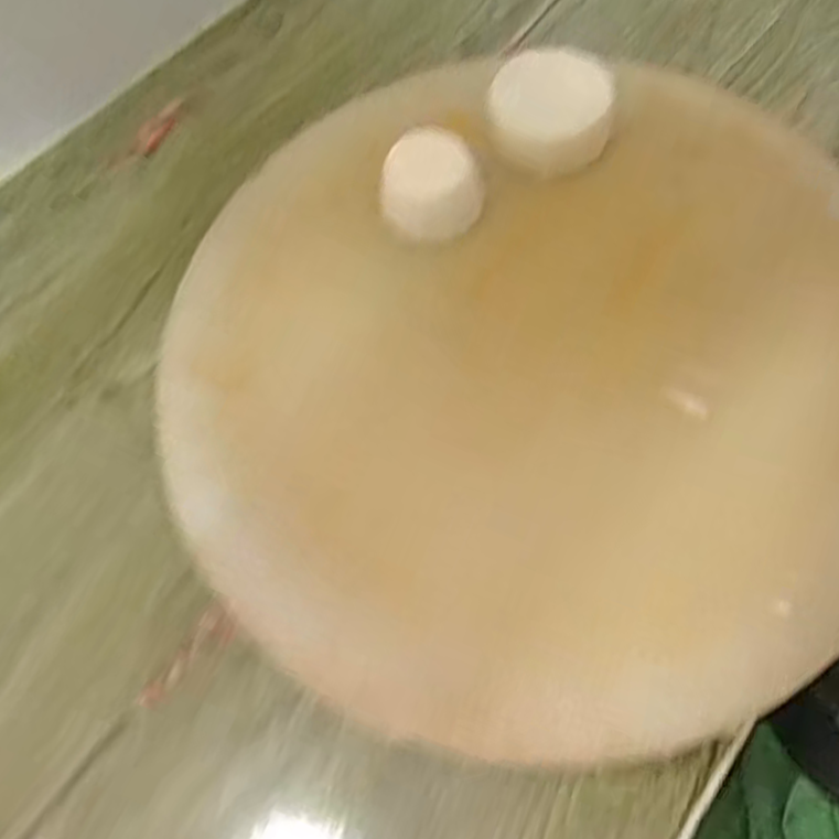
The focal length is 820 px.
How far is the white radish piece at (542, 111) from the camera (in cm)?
48.4
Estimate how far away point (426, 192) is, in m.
0.452
